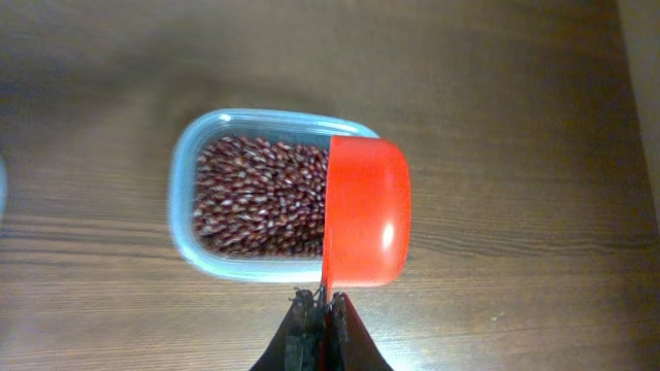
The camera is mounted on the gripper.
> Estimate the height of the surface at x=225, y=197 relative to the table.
about 0.054 meters
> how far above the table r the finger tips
about 0.211 meters
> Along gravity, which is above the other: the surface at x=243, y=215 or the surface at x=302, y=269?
the surface at x=302, y=269
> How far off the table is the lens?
about 0.306 meters
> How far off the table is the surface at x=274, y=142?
about 0.048 meters
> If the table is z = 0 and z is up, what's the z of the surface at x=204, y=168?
about 0.055 meters
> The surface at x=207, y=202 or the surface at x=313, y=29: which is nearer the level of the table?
the surface at x=313, y=29
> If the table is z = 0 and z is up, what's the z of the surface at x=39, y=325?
about 0.000 meters
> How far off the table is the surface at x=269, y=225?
about 0.049 meters
